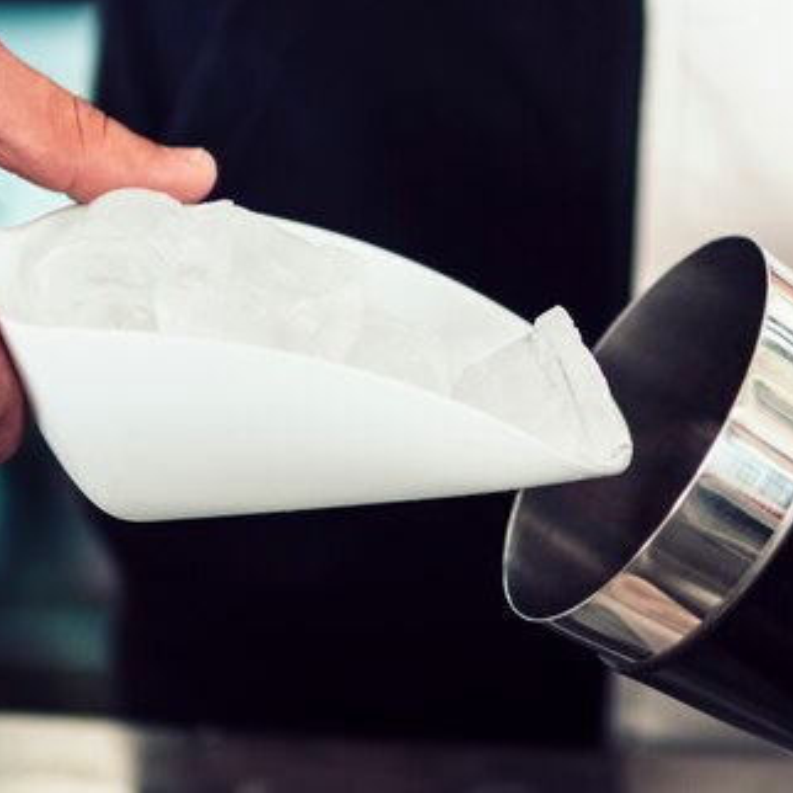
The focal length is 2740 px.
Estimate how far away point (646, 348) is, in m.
0.67
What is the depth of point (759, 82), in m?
0.85
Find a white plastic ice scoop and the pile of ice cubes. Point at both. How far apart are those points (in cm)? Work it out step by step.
White plastic ice scoop: at (279, 368), depth ≈ 56.5 cm
Pile of ice cubes: at (296, 309), depth ≈ 59.7 cm
Offset across the image ≈ 1.1 cm
Depth offset = 59.7 − 56.5 = 3.2 cm
Distance = √(offset across the image² + depth offset²) = √(1.1² + 3.2²) = 3.4 cm
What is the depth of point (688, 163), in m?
0.87
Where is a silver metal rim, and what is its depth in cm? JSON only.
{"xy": [732, 488], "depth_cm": 57.4}
